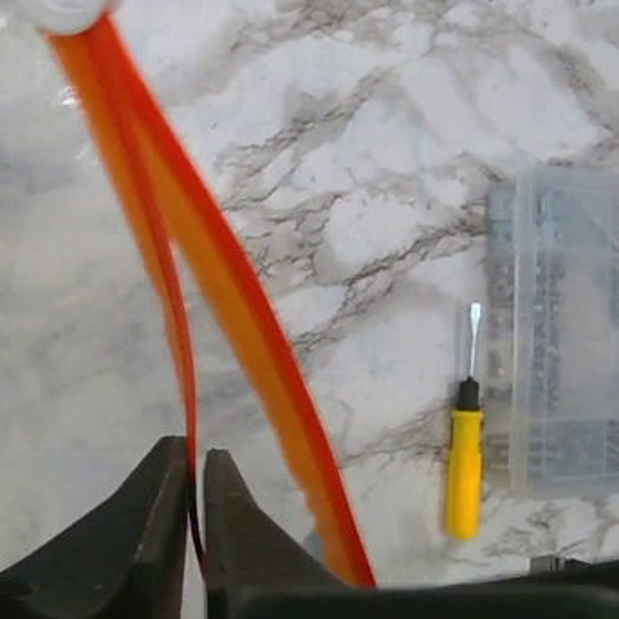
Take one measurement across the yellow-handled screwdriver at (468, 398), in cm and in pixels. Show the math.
Actual size ≈ 14.9 cm
Edges: (461, 538), (473, 304)
Size in pixels = sqrt((473 - 461)^2 + (538 - 304)^2) = 234 px
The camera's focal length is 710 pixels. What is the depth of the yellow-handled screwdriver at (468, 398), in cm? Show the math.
Distance = focal length * actual size / size in pixels = 710 * 14.9 / 234 = 45.2 cm
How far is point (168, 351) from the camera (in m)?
0.384
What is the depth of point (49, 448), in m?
0.364
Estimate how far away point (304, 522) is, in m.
0.416
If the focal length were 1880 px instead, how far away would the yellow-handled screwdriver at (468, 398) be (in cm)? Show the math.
Distance = focal length * actual size / size in pixels = 1880 * 14.9 / 234 = 119.7 cm
